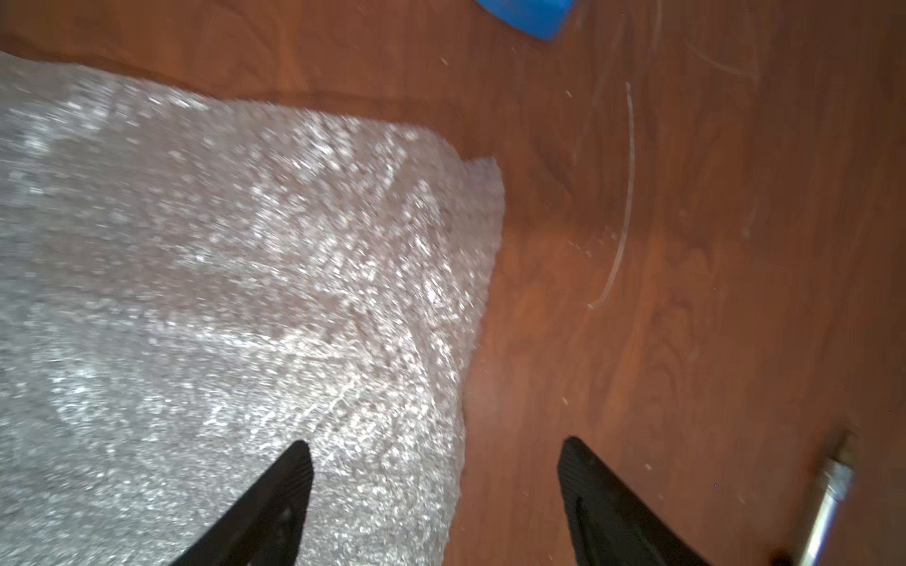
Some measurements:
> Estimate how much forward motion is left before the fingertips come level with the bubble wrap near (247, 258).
10.1 centimetres
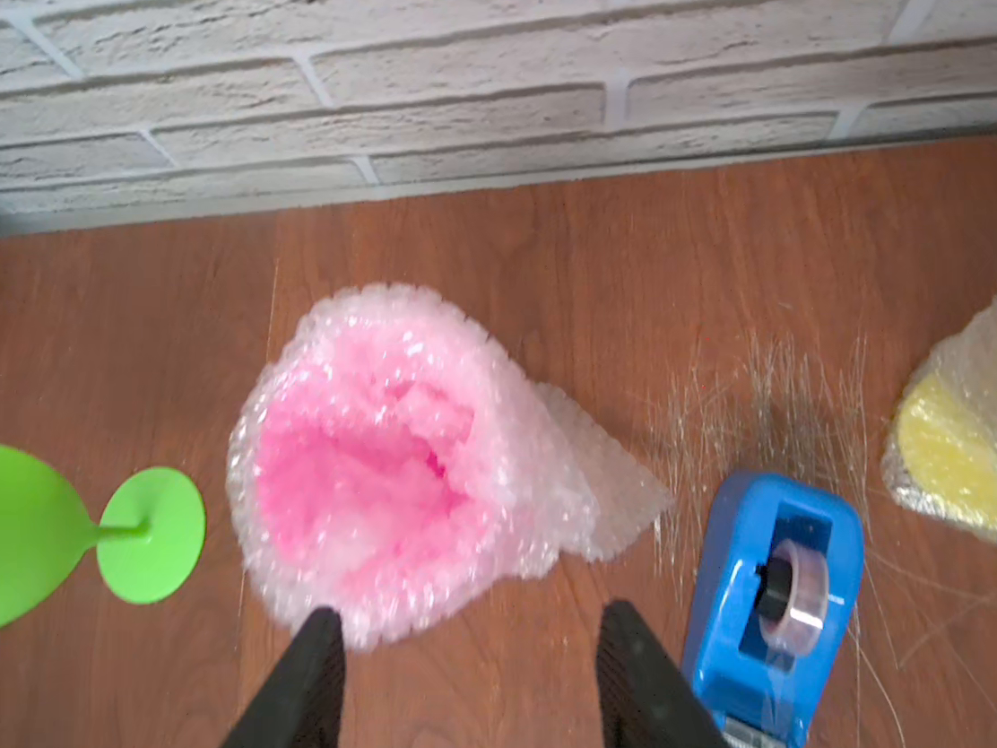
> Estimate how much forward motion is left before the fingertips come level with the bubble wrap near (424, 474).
9.6 centimetres
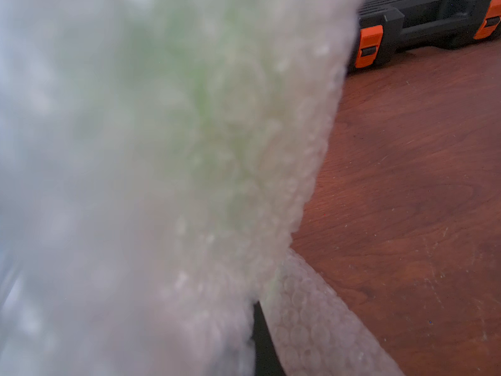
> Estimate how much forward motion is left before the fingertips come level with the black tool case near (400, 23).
31.7 centimetres
